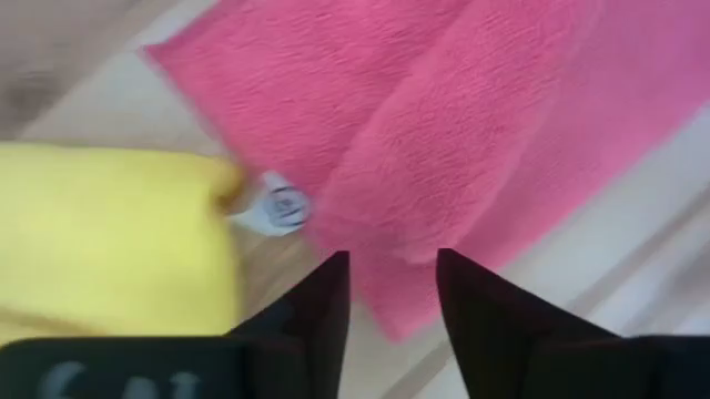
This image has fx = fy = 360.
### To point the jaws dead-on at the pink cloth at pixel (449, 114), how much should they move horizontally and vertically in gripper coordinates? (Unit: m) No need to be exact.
Shift 0.03 metres right and 0.04 metres up.

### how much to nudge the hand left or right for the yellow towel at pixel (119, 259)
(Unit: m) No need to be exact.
It comes to 0.09 metres left.

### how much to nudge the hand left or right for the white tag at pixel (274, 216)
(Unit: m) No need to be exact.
It comes to 0.04 metres left.

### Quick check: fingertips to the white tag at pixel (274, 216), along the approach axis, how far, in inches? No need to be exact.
Roughly 1 inch ahead of the tips.

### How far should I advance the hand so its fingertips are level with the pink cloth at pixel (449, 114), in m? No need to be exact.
0.06 metres more.

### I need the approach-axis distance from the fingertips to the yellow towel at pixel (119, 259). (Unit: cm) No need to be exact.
1 centimetre more.

